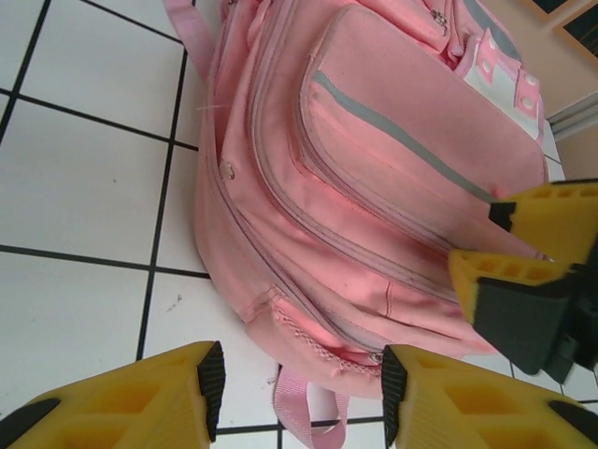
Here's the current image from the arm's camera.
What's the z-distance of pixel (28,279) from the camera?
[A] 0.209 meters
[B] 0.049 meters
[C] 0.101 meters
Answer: [A] 0.209 meters
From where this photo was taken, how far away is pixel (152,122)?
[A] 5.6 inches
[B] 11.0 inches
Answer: [B] 11.0 inches
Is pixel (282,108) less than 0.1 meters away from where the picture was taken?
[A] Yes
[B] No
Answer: [B] No
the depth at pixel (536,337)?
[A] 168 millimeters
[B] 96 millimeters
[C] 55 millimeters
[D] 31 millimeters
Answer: [A] 168 millimeters
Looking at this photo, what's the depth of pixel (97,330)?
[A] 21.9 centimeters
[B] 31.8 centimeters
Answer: [A] 21.9 centimeters
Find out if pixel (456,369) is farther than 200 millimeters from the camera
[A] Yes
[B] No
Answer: [B] No
